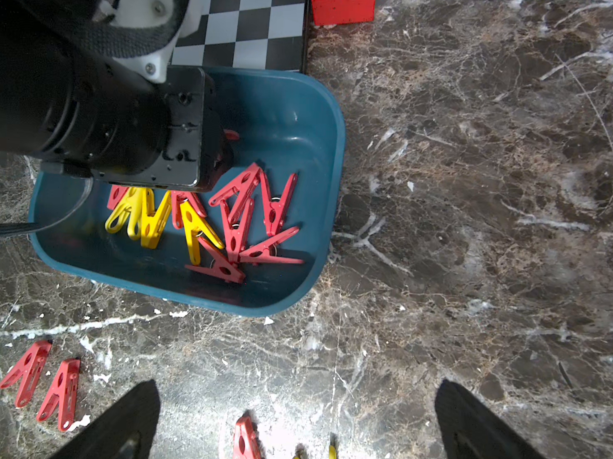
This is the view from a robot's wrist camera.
The photo places the storage box at (x=336, y=159) at a depth of 7.4 inches.
The storage box at (x=336, y=159) and the bench at (x=203, y=348) are 7.5 inches apart.
From the viewpoint of this photo, pixel (x=356, y=88) is 10.6 inches away.
The distance from the camera to the bench at (x=203, y=348) is 9.6 inches.
In this photo, of the checkered board at (x=245, y=25) and pixel (x=566, y=328), the one closer to the camera is pixel (x=566, y=328).
Pixel (x=322, y=15) is at a depth of 10.9 inches.
